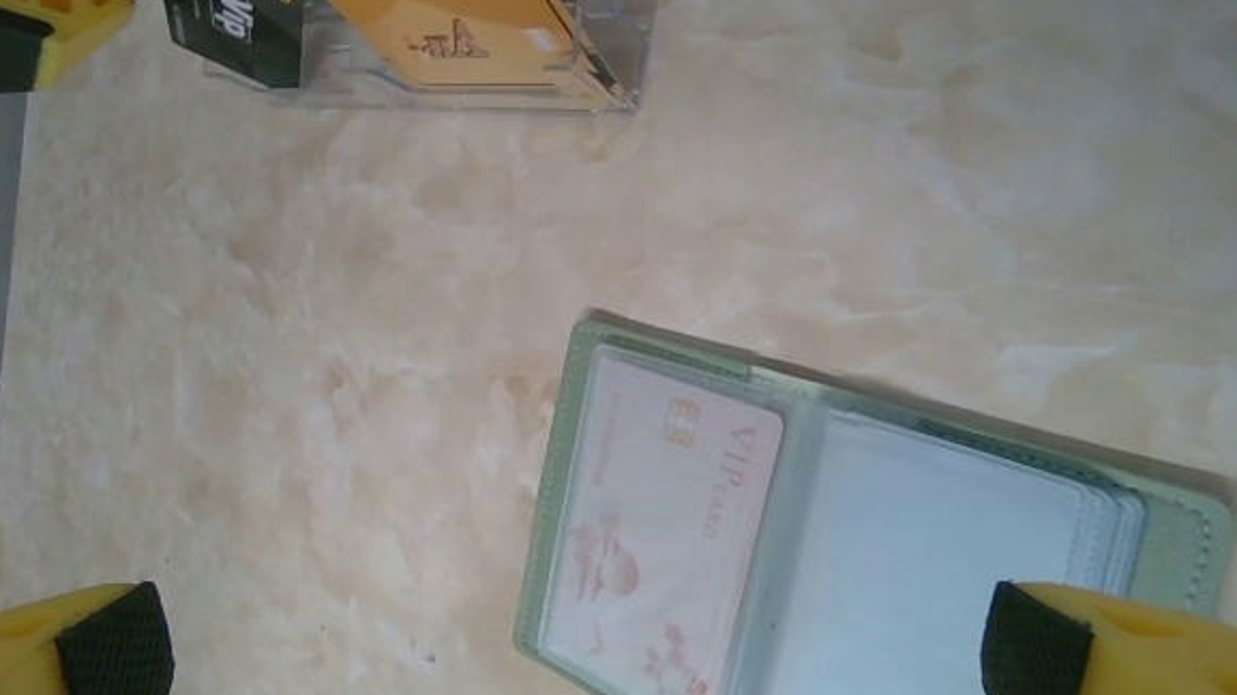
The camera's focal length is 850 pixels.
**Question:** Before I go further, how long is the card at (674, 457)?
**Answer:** About 88 millimeters

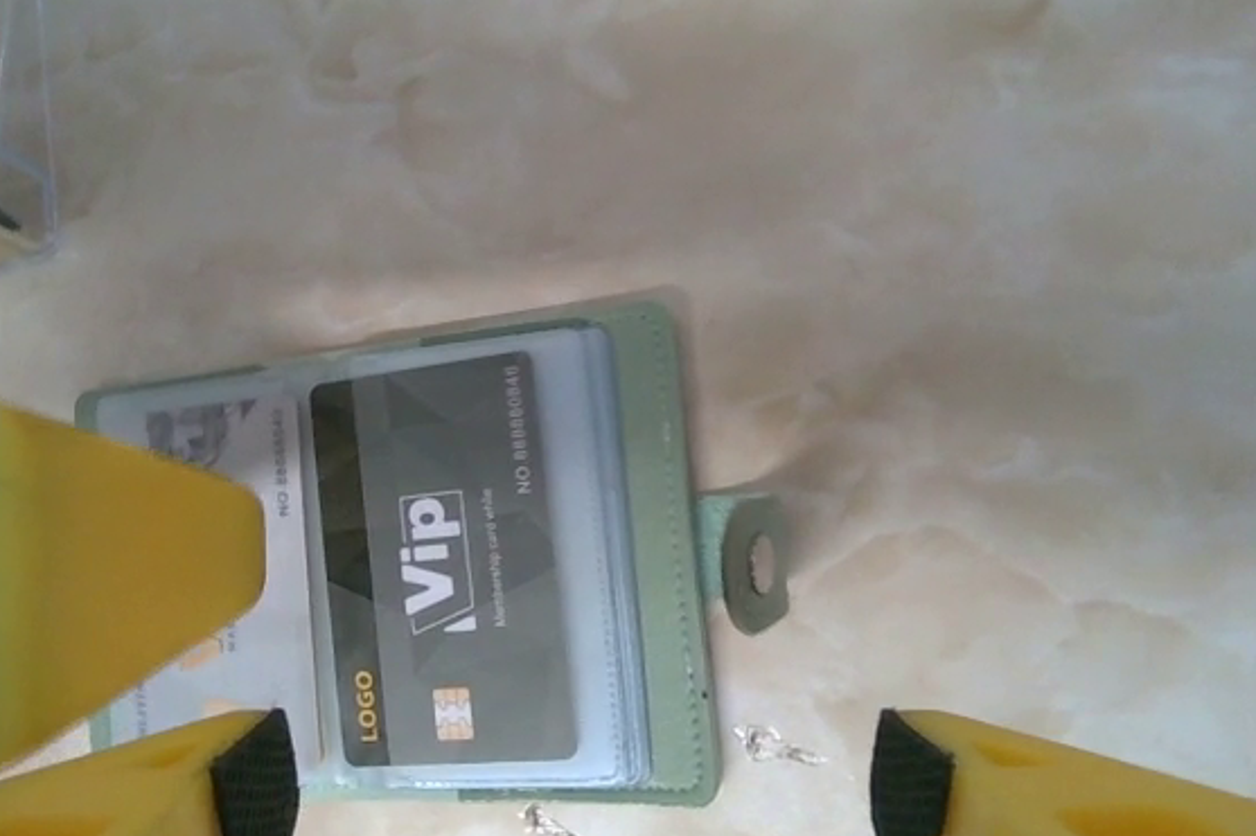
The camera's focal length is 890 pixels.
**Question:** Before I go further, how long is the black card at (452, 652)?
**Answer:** About 87 millimeters

